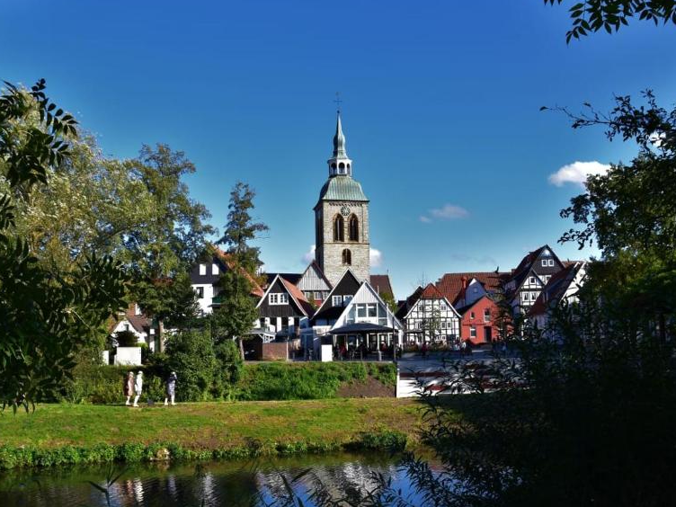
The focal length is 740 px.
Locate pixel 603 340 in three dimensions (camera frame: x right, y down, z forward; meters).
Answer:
(2.81, 0.92, 7.74)

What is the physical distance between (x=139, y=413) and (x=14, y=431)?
462cm

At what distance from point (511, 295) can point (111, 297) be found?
4922 mm

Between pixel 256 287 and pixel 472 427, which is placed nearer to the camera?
pixel 472 427

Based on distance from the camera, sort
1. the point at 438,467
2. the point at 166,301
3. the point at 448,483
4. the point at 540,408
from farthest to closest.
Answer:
the point at 166,301 > the point at 438,467 > the point at 448,483 > the point at 540,408

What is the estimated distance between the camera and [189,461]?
2393 centimetres

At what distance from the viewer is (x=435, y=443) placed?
26.4 feet

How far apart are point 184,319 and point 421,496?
31.2m

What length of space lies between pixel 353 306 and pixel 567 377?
4899cm

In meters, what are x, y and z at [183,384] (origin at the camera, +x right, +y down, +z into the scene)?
(-7.02, 5.96, 33.64)

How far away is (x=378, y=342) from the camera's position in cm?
5279

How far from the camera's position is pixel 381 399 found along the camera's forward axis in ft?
107

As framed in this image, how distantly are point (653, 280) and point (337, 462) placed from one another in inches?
429

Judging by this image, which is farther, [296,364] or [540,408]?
[296,364]

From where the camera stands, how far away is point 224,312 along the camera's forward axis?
4533 cm

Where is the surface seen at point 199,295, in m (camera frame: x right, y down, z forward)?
(-8.55, 2.58, 45.45)

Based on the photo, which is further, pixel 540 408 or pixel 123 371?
pixel 123 371

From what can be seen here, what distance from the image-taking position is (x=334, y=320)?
203 ft

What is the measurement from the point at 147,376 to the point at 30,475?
13039 millimetres

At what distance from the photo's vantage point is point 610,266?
2080 cm

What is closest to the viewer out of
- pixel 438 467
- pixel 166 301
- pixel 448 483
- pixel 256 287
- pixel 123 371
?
pixel 448 483

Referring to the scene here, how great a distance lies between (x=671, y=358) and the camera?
25.4 ft

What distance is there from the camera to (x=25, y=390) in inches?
193
